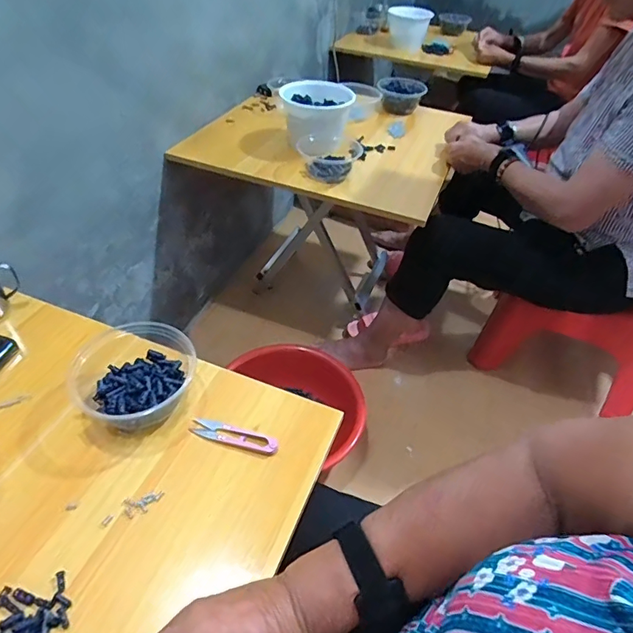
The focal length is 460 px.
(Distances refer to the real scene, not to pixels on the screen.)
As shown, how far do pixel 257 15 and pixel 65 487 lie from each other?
3.954 ft

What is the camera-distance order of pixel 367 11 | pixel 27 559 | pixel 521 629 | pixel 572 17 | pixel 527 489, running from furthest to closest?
pixel 367 11 > pixel 572 17 > pixel 27 559 > pixel 527 489 > pixel 521 629

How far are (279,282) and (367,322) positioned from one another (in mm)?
372

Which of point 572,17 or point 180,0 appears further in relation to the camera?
point 572,17

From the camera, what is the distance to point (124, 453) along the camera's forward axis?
0.50m

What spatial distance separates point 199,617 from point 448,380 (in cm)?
104.5

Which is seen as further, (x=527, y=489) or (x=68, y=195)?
(x=68, y=195)

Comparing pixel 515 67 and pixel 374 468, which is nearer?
pixel 374 468

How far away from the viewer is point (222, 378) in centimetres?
57.7

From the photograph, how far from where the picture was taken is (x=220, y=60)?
1212 mm

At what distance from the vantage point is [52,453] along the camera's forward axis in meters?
0.50

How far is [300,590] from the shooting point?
329 mm

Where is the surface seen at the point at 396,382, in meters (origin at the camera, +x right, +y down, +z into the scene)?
(0.214, 0.177, 1.226)

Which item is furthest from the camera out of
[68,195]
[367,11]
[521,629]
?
[367,11]

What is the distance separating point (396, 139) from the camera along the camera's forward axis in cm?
110.5

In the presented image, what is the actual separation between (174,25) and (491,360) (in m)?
1.16

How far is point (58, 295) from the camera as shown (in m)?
0.87

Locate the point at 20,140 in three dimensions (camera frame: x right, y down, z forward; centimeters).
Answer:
(-47.6, -28.2, 73.7)

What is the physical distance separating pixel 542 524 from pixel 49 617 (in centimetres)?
40.2

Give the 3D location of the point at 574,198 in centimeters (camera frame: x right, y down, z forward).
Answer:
(48.2, -22.0, 85.7)

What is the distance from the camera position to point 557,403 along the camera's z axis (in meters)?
1.22

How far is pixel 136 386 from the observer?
20.69 inches

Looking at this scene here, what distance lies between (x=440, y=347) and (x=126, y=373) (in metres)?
0.94
